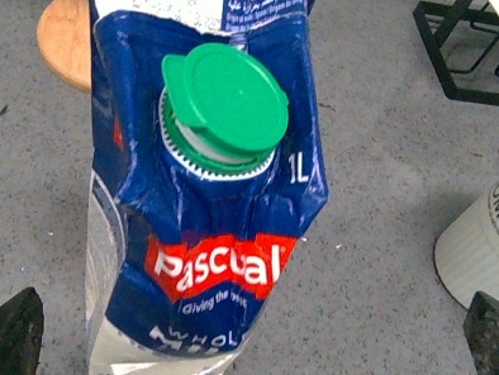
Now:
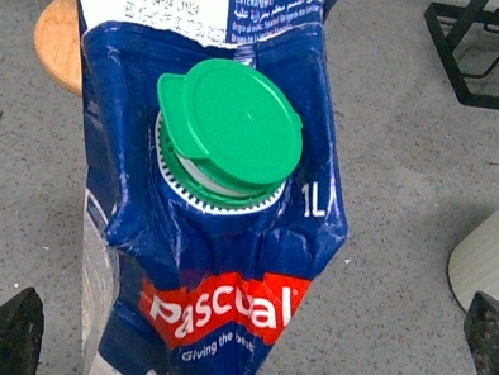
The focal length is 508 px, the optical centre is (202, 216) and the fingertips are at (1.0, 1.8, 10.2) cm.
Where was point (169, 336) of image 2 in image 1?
[171, 289]
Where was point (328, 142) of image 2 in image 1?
[311, 117]
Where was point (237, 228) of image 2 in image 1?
[231, 193]
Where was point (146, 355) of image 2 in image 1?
[150, 313]
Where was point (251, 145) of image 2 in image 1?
[243, 117]
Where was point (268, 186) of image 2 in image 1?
[258, 154]
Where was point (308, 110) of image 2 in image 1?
[294, 90]
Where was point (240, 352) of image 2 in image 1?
[234, 309]
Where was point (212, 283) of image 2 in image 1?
[209, 243]
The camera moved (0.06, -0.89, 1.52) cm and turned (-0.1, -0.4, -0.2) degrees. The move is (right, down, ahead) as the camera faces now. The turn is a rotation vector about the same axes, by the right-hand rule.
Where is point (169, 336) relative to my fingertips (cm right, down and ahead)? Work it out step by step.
In image 1: (171, 289)
Lens distortion: small
Without the rotation = (171, 289) rotated by (0.1, 0.4, 0.2) degrees = (174, 288)
Shift in y = 288 - 336 = -48 px
Pixels from centre = 288 - 216 = 72 px
Depth = (focal length * move down - pixels from centre * move ahead) / shift = (508 * (-0.89) - 72 * 1.52) / (-48) = (-452.12 - 109.44) / (-48) = -561.56 / (-48) = 11.7 cm
Right of the camera = (x - centre x) * depth / focal length = (169 - 202) * 11.7 / 508 = -0.8 cm
Down from the camera = (y - centre y) * depth / focal length = (336 - 216) * 11.7 / 508 = 2.8 cm
From the fingertips = (right, down, depth) - fingertips = (-0.8, 2.8, 11.7) - (1.0, 1.8, 10.2) = (-1.8, 1.0, 1.5) cm
Between the fingers? maybe
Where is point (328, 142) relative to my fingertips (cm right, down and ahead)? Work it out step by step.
In image 1: (311, 117)
Lens distortion: small
Without the rotation = (311, 117) rotated by (0.1, 0.4, 0.2) degrees = (315, 116)
Shift in y = 116 - 142 = -26 px
Pixels from centre = 116 - 216 = -100 px
Depth = (focal length * move down - pixels from centre * move ahead) / shift = (508 * (-0.89) - (-100) * 1.52) / (-26) = (-452.12 - (-152)) / (-26) = -300.12 / (-26) = 11.5 cm
Right of the camera = (x - centre x) * depth / focal length = (328 - 202) * 11.5 / 508 = 2.9 cm
Down from the camera = (y - centre y) * depth / focal length = (142 - 216) * 11.5 / 508 = -1.7 cm
From the fingertips = (right, down, depth) - fingertips = (2.9, -1.7, 11.5) - (1.0, 1.8, 10.2) = (1.9, -3.5, 1.3) cm
Between the fingers? no
